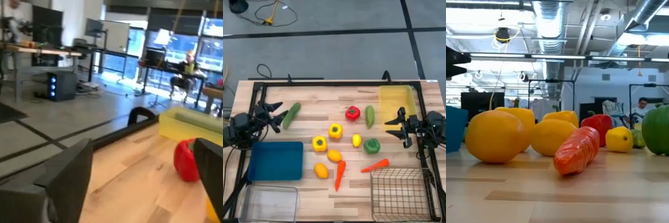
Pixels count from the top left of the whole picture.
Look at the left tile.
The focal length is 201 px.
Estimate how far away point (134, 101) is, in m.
4.527
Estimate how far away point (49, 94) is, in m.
3.656
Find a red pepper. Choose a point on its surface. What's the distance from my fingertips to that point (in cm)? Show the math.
Where the fingertips would meet: at (143, 148), depth: about 11.0 cm
Red pepper: at (185, 160), depth: about 40.8 cm
Ahead = object depth - fingertip depth = 40.8 - 11.0 = 29.8 cm
Right of the fingertips: about 11.3 cm
Down from the fingertips: about 7.7 cm
Total distance = sqrt(ahead^2 + right^2 + down^2) = sqrt(29.8^2 + 11.3^2 + 7.7^2) = 32.8 cm
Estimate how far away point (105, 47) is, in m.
4.550
